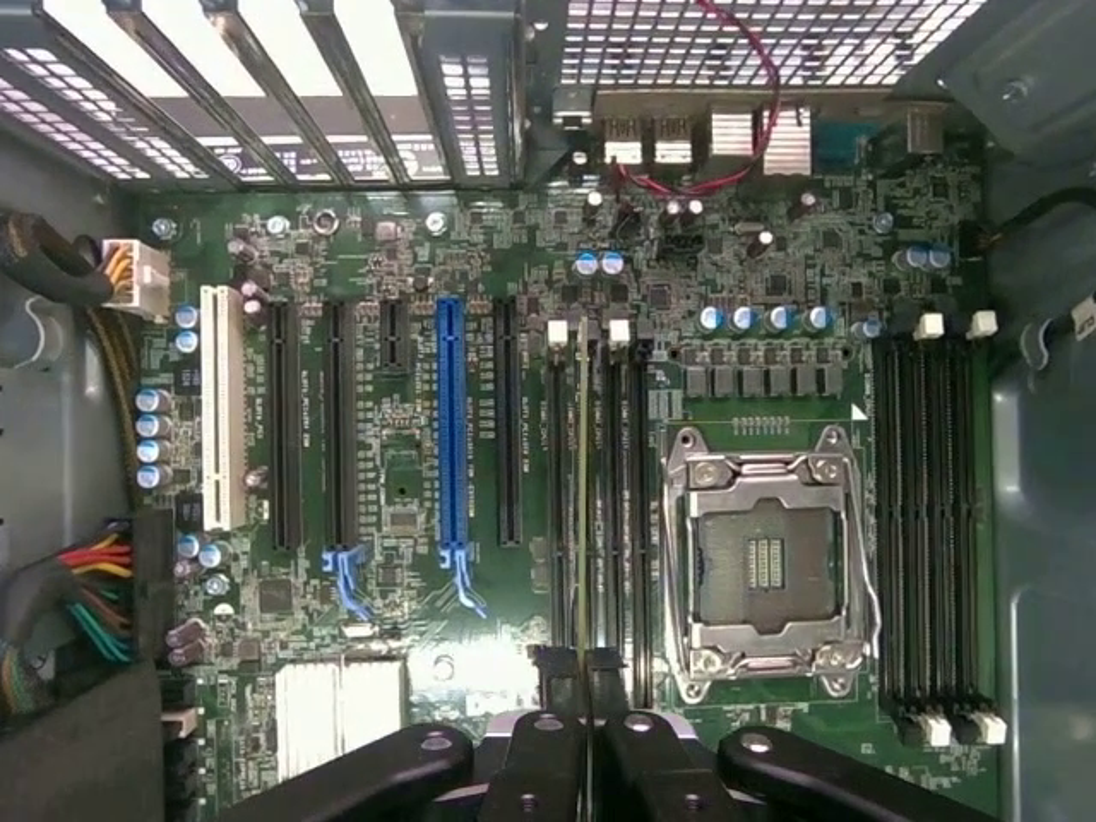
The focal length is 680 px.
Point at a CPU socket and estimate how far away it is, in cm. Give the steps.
Position in the image: (766, 574)
Opposite edges: (763, 452), (773, 675)
Apparent size = sqrt((773 - 763)^2 + (675 - 452)^2) = 223 px
Real size ≈ 8.3 cm
Distance from the camera = focal length * real size / apparent size = 680 * 8.3 / 223 = 25.3 cm
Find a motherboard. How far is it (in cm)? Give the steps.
Position in the image: (470, 428)
Opposite edges: (146, 492), (986, 474)
Apparent size = sqrt((986 - 146)^2 + (492 - 474)^2) = 840 px
Real size ≈ 31.6 cm
Distance from the camera = focal length * real size / apparent size = 680 * 31.6 / 840 = 25.6 cm
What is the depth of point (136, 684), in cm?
21.1
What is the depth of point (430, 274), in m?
0.252
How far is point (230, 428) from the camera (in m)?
0.236
